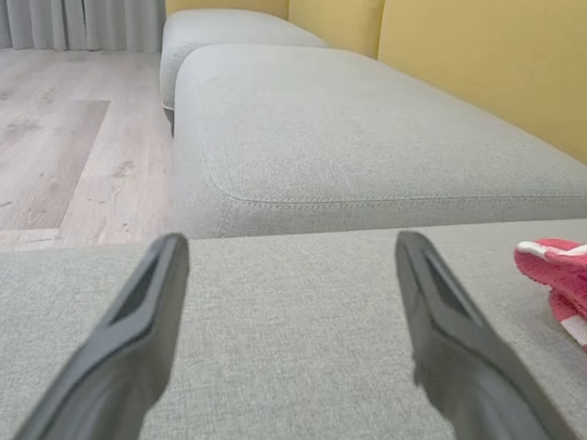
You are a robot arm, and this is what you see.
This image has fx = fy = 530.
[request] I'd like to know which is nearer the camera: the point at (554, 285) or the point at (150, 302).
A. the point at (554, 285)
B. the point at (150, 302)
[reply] B
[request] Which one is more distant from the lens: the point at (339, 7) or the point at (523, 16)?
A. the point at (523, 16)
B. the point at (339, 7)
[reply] B
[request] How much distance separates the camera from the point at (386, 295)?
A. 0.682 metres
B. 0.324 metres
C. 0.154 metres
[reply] B
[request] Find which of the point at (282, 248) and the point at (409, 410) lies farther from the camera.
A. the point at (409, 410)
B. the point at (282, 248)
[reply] B
